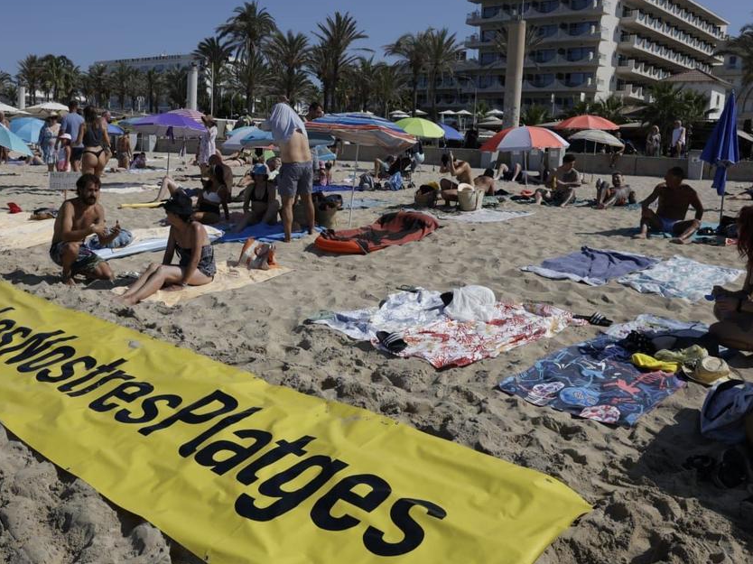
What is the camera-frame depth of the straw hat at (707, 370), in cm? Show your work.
Opposite edges: (689, 378), (727, 363)
Physical size parallel to the image plane ~ 23.3 cm
Apparent size = sqrt((727 - 689)**2 + (378 - 363)**2) = 41 px
Focal length ~ 690 px
Depth = focal length * physical size / apparent size = 690 * 23.3 / 41 = 392.1 cm
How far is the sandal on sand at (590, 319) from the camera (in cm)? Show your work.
Opposite edges: (572, 315), (612, 322)
Physical size parallel to the image plane ~ 30.1 cm
Apparent size = sqrt((612 - 572)**2 + (322 - 315)**2) = 41 px
Depth = focal length * physical size / apparent size = 690 * 30.1 / 41 = 506.6 cm
